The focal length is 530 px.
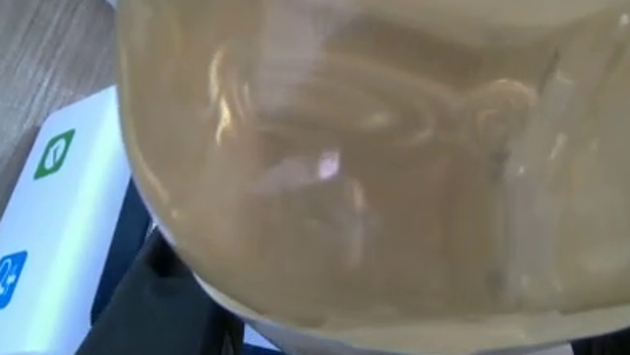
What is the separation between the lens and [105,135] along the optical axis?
0.584 ft

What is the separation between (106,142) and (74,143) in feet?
0.05

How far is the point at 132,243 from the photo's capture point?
0.16 m

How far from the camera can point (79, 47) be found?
23.3cm

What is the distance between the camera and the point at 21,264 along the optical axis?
0.16 meters

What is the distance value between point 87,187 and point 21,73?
0.251 feet

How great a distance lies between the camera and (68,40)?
0.23 meters

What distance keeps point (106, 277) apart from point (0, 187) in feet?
0.23

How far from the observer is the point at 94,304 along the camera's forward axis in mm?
152

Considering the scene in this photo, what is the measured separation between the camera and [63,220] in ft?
0.54

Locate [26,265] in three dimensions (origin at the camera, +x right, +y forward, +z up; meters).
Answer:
(-0.084, 0.162, -0.026)

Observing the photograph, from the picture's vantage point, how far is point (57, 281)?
0.495 ft

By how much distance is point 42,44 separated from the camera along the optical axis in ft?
0.72

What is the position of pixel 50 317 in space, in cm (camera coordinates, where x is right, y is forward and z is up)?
(-6.9, 14.5, -3.6)

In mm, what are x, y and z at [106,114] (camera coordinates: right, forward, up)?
(-71, 183, 22)
